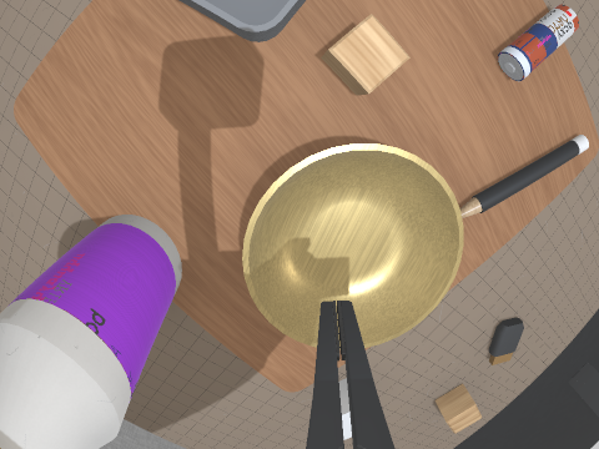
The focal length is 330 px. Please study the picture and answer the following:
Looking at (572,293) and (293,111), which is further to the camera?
(572,293)

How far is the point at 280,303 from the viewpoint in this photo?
0.18 m

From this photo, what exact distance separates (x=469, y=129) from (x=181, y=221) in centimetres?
17.5

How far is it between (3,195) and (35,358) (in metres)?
0.17

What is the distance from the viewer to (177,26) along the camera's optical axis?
14.4 cm

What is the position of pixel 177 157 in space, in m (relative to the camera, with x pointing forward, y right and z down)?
(0.168, -0.065, -0.035)

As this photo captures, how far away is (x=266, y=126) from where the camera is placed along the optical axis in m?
0.17

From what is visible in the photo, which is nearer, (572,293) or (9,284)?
(9,284)

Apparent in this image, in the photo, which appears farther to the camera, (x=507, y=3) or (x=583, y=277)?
(x=583, y=277)

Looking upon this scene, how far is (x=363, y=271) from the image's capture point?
19.5 centimetres

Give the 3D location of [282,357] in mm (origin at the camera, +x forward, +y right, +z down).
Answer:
(219, -12, 92)

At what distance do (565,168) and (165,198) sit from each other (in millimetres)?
269

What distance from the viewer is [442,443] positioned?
0.940 ft

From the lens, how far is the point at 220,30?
0.15m

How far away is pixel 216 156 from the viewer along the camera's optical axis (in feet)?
0.56

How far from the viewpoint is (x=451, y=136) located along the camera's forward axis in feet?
0.57

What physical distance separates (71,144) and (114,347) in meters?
0.13

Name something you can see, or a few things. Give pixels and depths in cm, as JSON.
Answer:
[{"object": "bottle", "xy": [76, 342], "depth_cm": 8.6}, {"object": "cube", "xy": [366, 56], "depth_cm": 13.2}, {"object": "battery", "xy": [538, 43], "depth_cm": 13.6}, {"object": "block", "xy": [458, 408], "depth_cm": 23.0}, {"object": "bowl", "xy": [353, 242], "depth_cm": 18.8}, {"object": "marker", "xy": [524, 177], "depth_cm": 17.4}]
